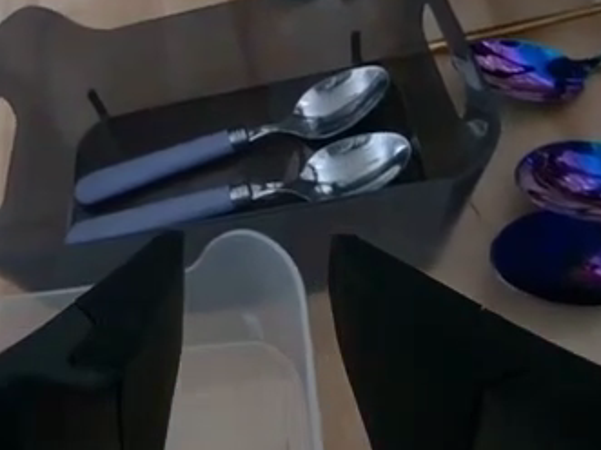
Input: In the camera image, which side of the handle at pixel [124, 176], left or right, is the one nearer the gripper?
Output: right
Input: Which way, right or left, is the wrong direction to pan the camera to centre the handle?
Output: right
